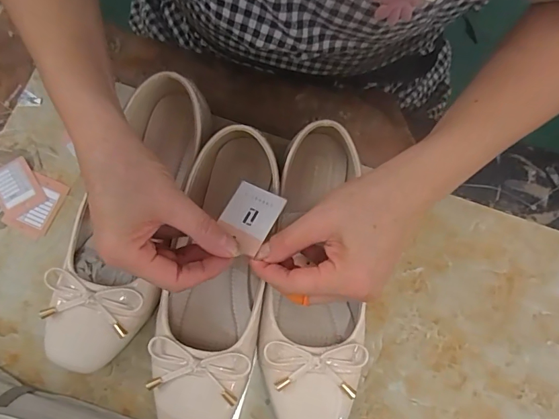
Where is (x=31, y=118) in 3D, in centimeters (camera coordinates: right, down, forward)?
(-23.3, -8.6, 39.7)

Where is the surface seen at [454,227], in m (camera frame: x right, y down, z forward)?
(0.157, 0.017, 0.403)

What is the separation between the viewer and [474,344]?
37.7cm

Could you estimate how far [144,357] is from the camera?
35.9 centimetres

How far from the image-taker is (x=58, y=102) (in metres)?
0.279

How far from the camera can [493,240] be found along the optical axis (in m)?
0.404

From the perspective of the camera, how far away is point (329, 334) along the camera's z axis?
0.362 metres

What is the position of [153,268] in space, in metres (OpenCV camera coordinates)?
(-0.081, 0.038, 0.276)

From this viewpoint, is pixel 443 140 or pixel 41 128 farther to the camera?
pixel 41 128

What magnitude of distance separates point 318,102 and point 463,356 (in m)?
0.263

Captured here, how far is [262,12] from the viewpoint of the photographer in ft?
0.982

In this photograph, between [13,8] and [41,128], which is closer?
[13,8]

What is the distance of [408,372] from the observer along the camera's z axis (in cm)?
36.7

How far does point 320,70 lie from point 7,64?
30.8 cm

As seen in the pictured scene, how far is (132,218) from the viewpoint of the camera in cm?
26.9

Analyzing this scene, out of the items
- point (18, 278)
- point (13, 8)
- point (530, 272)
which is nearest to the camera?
point (13, 8)

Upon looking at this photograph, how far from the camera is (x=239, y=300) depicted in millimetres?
357

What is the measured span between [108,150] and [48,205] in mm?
153

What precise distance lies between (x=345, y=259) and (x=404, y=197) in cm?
5.5

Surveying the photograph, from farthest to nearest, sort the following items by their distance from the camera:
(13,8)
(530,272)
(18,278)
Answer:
(530,272)
(18,278)
(13,8)

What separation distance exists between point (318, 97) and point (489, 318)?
254mm

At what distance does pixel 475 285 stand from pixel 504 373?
0.074 m

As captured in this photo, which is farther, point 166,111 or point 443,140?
point 166,111
